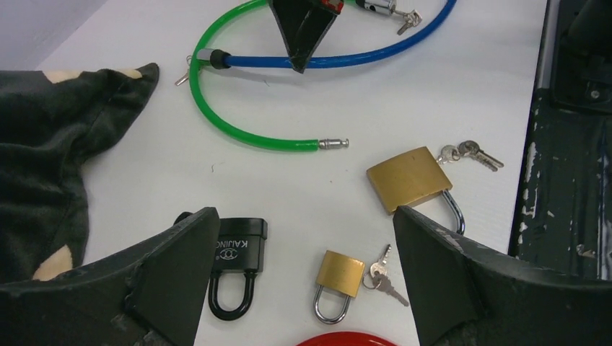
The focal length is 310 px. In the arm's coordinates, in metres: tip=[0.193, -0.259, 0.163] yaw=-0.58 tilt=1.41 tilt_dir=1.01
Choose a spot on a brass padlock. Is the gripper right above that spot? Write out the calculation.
Brass padlock: pixel (341, 272)
Where the gripper would land: (336, 276)
Gap right in the image ≈ 0.004 m
Gap up in the image ≈ 0.003 m
Image right, in the arm's axes = (cos(yaw), sin(yaw)) = (cos(-0.58), sin(-0.58)) = (0.836, -0.548)
Image up, in the arm's axes = (-sin(yaw), cos(yaw)) = (0.548, 0.836)
Move = gap right × image right + gap up × image up = 0.004 × (0.836, -0.548) + 0.003 × (0.548, 0.836) = (0.005, 0.000) m
Goal = tip + move = (0.193, -0.259) + (0.005, 0.000) = (0.198, -0.259) m
Distance to move = √(0.005² + 0.000²) = 0.005 m
Lined up (within 0.02 m)? 0.005 < 0.02, so yes
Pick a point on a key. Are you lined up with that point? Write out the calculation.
Key: pixel (383, 285)
Where the gripper would land: (336, 276)
Gap right in the image ≈ 0.040 m
Gap up in the image ≈ -0.008 m
Image right, in the arm's axes = (cos(yaw), sin(yaw)) = (cos(-0.58), sin(-0.58)) = (0.836, -0.548)
Image up, in the arm's axes = (-sin(yaw), cos(yaw)) = (0.548, 0.836)
Move = gap right × image right + gap up × image up = 0.040 × (0.836, -0.548) + (-0.008) × (0.548, 0.836) = (0.029, -0.029) m
Goal = tip + move = (0.193, -0.259) + (0.029, -0.029) = (0.222, -0.288) m
Distance to move = √(0.029² + (-0.029)²) = 0.041 m
Lined up (within 0.02 m)? 0.041 ≥ 0.02, so no
